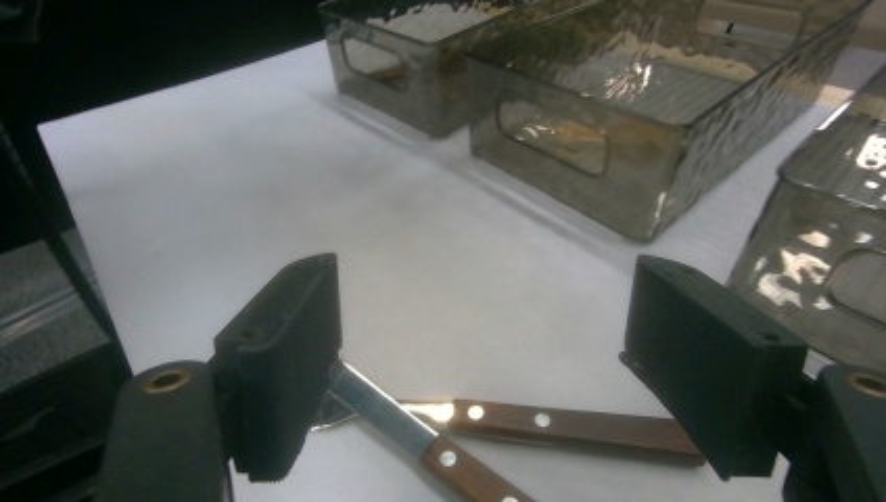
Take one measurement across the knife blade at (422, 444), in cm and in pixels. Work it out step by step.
Actual size ~ 1.3 cm
Edges: (414, 457), (434, 430)
Size in pixels = sqrt((434 - 414)**2 + (457 - 430)**2) = 34 px
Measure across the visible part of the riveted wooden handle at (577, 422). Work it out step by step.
Actual size ~ 1.3 cm
Edges: (575, 443), (579, 410)
Size in pixels = sqrt((579 - 575)**2 + (443 - 410)**2) = 33 px
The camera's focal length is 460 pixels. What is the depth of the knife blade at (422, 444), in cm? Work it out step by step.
Distance from the camera = focal length * actual size / size in pixels = 460 * 1.3 / 34 = 17.6 cm
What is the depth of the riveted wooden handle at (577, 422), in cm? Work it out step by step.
Distance from the camera = focal length * actual size / size in pixels = 460 * 1.3 / 33 = 18.1 cm
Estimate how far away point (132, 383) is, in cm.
6.3
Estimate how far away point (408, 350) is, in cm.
22.2
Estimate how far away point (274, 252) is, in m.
0.282
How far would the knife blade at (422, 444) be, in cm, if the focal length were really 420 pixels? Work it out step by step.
Distance from the camera = focal length * actual size / size in pixels = 420 * 1.3 / 34 = 16.1 cm
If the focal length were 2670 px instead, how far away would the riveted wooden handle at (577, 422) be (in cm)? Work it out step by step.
Distance from the camera = focal length * actual size / size in pixels = 2670 * 1.3 / 33 = 105.2 cm
